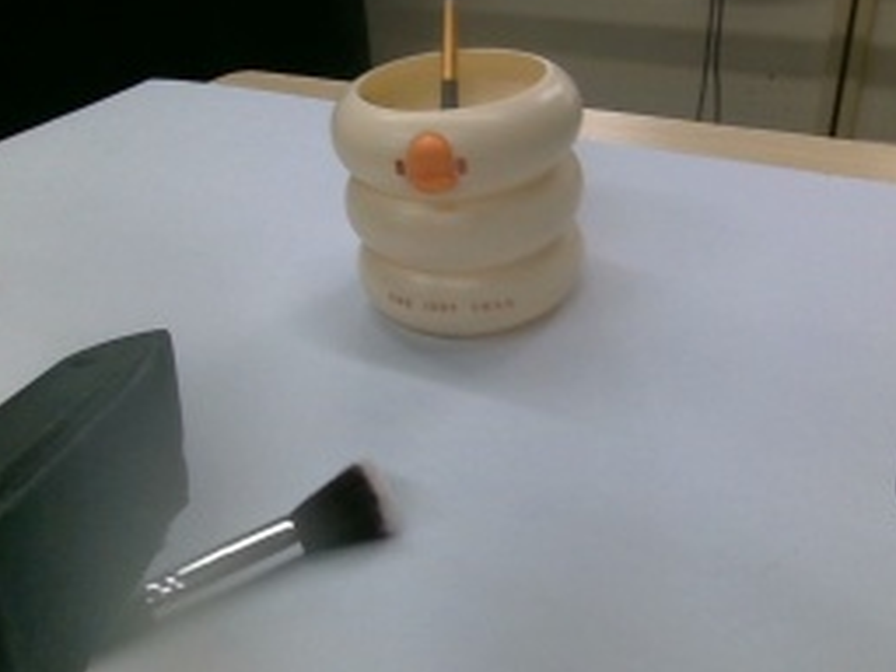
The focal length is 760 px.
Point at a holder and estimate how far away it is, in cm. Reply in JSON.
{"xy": [460, 194], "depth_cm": 28.1}
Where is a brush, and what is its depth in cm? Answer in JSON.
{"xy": [292, 533], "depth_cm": 23.5}
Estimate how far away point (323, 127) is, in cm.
55.7
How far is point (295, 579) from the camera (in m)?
0.23
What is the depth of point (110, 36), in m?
1.24
